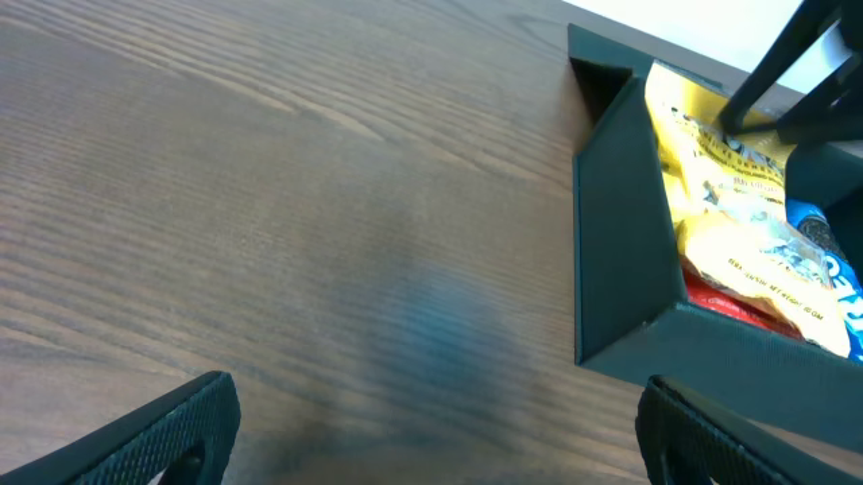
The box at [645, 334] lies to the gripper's right.
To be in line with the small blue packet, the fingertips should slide two hundred sixty-eight millimetres right.
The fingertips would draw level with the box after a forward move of ninety-two millimetres.
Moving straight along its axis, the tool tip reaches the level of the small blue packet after two hundred eighteen millimetres.
